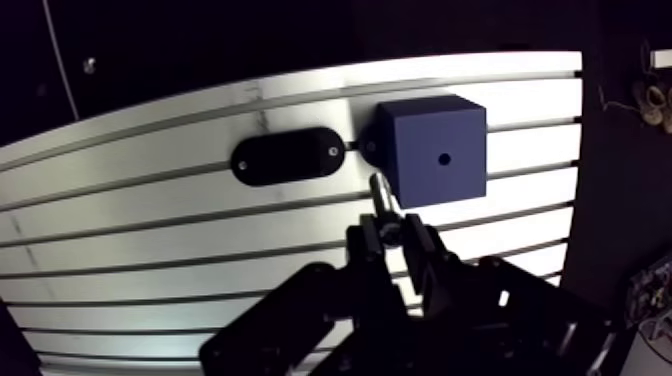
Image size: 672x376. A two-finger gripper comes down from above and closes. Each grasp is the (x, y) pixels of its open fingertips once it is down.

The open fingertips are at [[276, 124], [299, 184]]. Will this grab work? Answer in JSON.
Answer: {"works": true}

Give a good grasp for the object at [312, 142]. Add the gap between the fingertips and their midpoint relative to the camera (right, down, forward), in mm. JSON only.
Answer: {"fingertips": [[275, 108], [296, 199]], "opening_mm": 88, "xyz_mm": [-32, -33, 347]}

